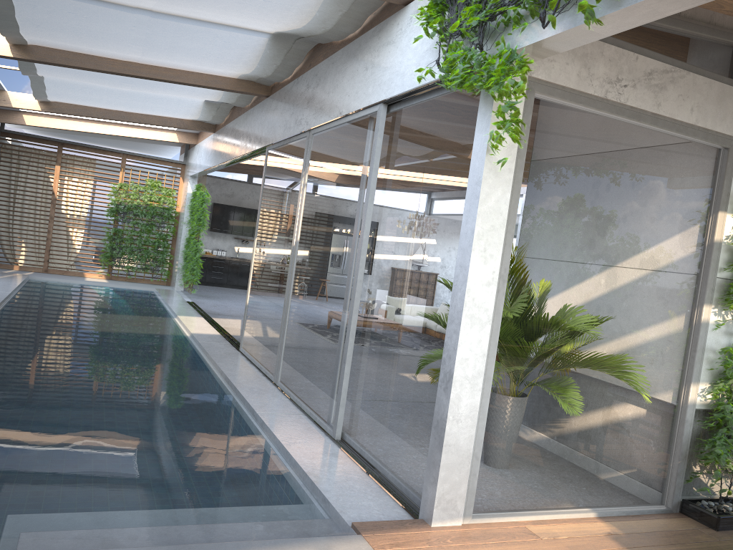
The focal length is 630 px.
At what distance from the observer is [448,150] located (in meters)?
4.16

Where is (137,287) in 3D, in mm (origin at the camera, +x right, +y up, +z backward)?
(-5350, -292, -14802)

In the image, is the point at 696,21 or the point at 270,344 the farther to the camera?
the point at 270,344

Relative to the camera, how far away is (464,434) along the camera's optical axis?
370 cm

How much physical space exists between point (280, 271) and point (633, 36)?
14.2 ft

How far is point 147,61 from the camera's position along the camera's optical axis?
778 centimetres

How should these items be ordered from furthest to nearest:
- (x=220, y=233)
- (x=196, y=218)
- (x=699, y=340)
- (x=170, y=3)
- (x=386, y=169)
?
(x=220, y=233), (x=196, y=218), (x=170, y=3), (x=386, y=169), (x=699, y=340)

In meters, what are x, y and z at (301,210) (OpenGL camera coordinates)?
(-0.68, 0.67, -6.65)

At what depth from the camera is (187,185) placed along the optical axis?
15.3 meters

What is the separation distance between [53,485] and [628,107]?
4159 mm

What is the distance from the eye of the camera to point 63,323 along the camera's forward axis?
29.6 ft

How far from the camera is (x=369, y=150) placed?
518cm

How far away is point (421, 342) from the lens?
4.21 m

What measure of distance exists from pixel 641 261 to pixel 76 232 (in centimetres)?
1403

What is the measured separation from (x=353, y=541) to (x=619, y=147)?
113 inches

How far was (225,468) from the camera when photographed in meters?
4.37

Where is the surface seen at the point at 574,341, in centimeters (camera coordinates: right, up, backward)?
(132, -42, -403)

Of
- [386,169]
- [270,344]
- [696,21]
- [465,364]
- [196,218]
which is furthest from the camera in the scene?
[196,218]

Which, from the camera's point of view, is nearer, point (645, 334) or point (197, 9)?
point (645, 334)

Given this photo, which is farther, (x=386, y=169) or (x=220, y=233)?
(x=220, y=233)

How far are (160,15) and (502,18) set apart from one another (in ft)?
13.5

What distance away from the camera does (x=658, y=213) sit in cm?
421

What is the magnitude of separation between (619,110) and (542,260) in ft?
3.48
